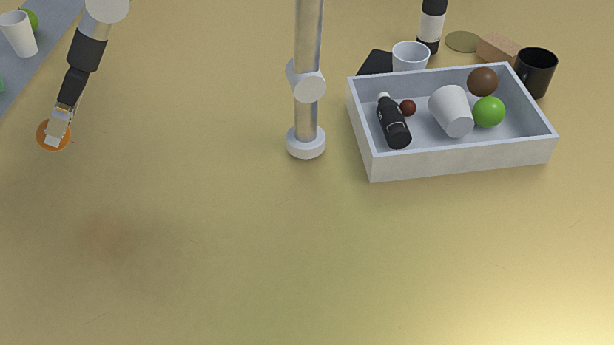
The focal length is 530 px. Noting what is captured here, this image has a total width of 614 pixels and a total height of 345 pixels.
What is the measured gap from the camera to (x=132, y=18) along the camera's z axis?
1.518 meters

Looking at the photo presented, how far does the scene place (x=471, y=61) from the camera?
1362mm

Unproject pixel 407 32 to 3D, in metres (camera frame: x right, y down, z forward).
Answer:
(0.278, -0.387, 1.458)

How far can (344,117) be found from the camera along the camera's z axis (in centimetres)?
121.8

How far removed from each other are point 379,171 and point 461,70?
35.6 cm

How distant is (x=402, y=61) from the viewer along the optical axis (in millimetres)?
1209

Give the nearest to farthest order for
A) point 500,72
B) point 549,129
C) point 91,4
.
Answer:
1. point 91,4
2. point 549,129
3. point 500,72

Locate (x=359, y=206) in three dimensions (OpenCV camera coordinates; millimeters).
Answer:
(102, 67, 1037)

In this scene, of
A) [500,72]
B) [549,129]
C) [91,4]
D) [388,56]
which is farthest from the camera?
[388,56]

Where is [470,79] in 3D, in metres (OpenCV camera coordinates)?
(0.356, -0.204, 1.158)

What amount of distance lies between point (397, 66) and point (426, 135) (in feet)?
0.603

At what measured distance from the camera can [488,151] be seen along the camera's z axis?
1059 mm

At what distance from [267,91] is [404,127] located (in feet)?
1.185

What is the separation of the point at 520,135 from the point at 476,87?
0.480 feet

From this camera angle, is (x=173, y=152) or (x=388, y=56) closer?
(x=173, y=152)

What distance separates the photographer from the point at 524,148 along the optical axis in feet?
3.507

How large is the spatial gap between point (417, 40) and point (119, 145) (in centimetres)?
78.7

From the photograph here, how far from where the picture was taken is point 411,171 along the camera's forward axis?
42.17 inches

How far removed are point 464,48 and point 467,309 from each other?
0.770m

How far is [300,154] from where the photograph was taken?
1113 mm

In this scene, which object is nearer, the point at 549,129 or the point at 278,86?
the point at 549,129

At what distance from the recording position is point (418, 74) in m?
1.212
